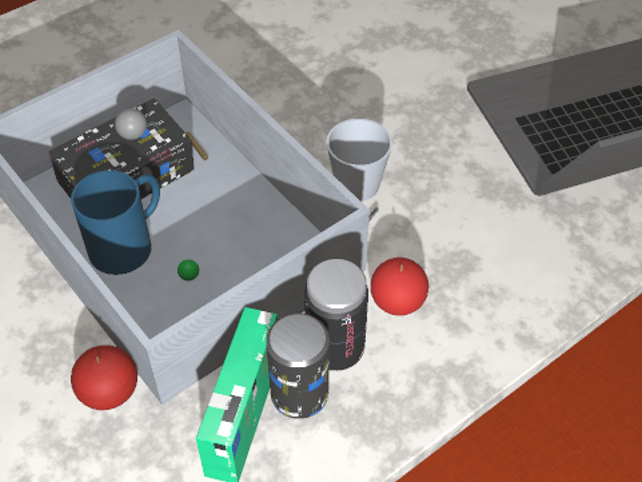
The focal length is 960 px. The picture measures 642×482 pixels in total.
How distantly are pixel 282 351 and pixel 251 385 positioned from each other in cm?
4.9

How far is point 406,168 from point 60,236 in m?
0.47

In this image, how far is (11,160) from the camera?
1.25m

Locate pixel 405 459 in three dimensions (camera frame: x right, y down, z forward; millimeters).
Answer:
(92, 239, 1054)

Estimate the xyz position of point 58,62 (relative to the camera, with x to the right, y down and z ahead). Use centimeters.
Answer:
(-38.9, -26.5, 143.9)

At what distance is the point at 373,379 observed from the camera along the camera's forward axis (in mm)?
1114

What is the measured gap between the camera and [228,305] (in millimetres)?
1048

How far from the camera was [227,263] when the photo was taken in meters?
1.21

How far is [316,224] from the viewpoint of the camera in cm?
123.8

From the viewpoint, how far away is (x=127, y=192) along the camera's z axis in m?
1.19

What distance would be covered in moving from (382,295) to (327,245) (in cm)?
9.2

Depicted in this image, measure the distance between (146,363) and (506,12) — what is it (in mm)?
834

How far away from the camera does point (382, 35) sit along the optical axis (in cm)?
147.9

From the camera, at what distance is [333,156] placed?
1.22 meters

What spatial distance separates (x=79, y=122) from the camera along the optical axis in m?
1.29

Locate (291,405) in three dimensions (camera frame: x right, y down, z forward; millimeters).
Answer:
(-32, 179, 1056)
